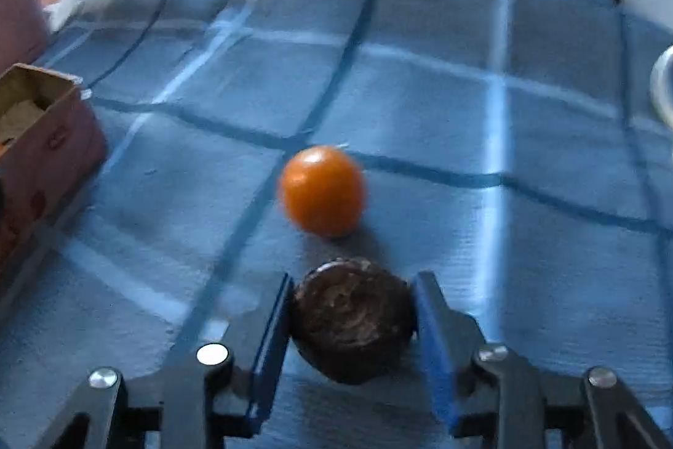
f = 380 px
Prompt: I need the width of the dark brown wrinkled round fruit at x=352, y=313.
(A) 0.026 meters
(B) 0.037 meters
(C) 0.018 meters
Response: (B) 0.037 meters

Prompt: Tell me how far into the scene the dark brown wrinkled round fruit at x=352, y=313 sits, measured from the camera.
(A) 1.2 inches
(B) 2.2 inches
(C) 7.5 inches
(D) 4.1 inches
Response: (D) 4.1 inches

